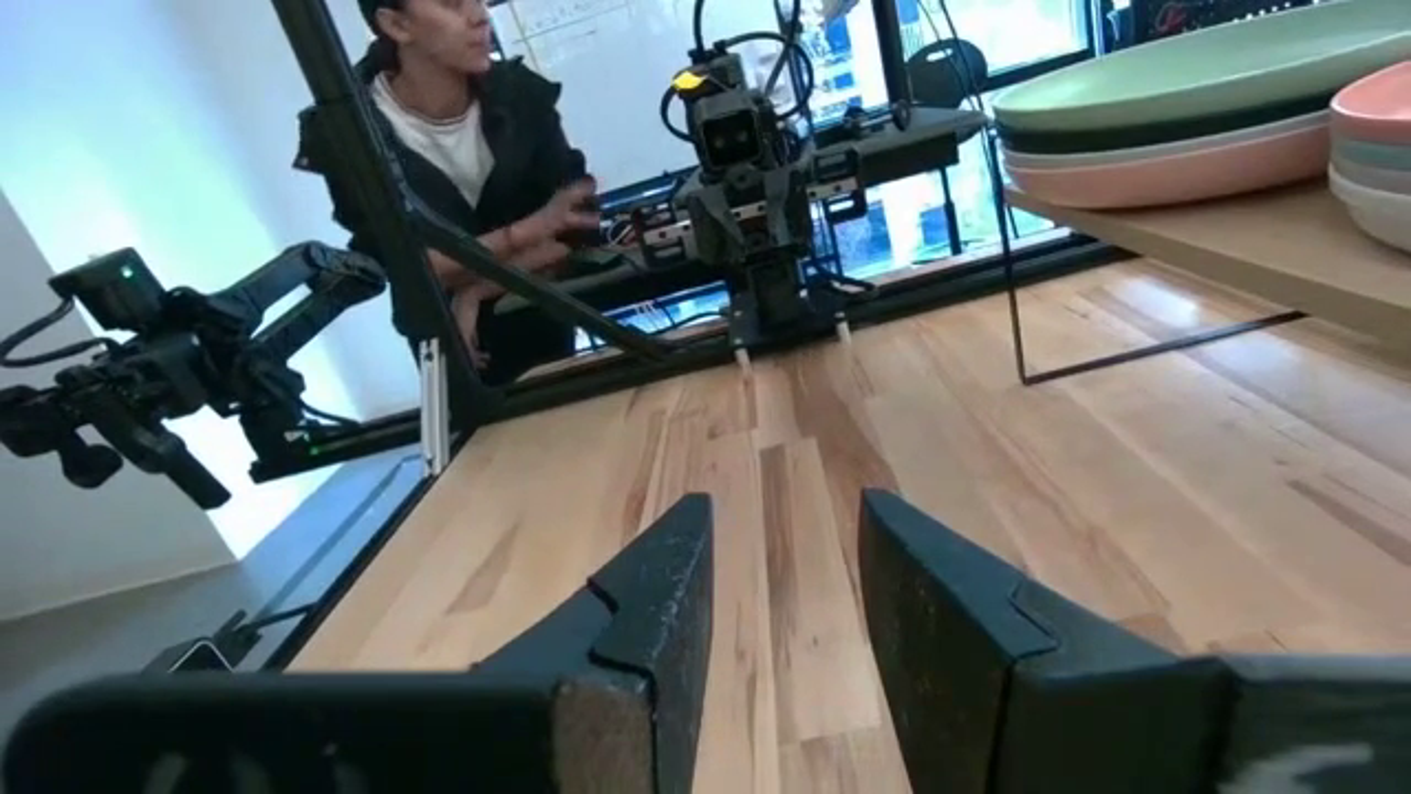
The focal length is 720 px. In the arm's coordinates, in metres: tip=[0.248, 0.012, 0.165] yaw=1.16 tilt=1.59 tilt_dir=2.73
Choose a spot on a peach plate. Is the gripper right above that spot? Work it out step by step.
Peach plate: pixel (1246, 166)
Where the gripper would land: below the image
Offset right in the image ≈ 0.207 m
Offset up in the image ≈ 0.206 m
Image right, in the arm's axes = (cos(yaw), sin(yaw)) = (cos(1.16), sin(1.16)) = (0.399, 0.917)
Image up, in the arm's axes = (-sin(yaw), cos(yaw)) = (-0.917, 0.399)
Move = offset right · image right + offset up · image up = 0.207 · (0.399, 0.917) + 0.206 · (-0.917, 0.399) = (-0.106, 0.272) m
Target = tip + move = (0.248, 0.012) + (-0.106, 0.272) = (0.142, 0.284) m
Distance to move = √((-0.106)² + 0.272²) = 0.292 m
Lined up (within 0.02 m)? 0.292 ≥ 0.02, so no
